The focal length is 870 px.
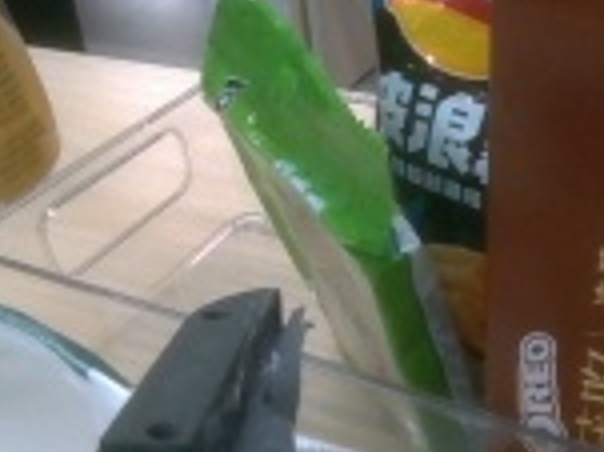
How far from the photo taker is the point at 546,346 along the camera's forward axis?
0.194 meters

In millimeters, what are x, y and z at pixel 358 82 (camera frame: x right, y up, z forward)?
(126, 306, 1893)

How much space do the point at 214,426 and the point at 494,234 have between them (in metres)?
0.123

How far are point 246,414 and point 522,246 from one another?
0.373ft

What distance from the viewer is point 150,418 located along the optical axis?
0.072 metres

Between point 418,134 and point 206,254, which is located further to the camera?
point 206,254

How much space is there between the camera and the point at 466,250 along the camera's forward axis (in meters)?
0.263

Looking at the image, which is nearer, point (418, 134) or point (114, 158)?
point (418, 134)

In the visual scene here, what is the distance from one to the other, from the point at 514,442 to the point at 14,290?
0.608 ft

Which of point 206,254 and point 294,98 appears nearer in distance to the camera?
point 294,98

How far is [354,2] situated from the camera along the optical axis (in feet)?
5.862

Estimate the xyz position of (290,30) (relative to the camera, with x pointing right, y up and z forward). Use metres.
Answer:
(-0.002, 0.050, 0.231)

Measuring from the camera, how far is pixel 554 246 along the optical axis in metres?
0.179

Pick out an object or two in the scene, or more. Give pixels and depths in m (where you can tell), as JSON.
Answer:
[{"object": "clear tray", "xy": [102, 218]}, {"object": "green packet", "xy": [314, 154], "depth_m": 0.210}]

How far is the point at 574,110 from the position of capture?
16.1 centimetres

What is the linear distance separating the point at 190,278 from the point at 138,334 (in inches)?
4.84

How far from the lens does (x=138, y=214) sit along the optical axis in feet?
1.555

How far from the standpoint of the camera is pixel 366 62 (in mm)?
1851
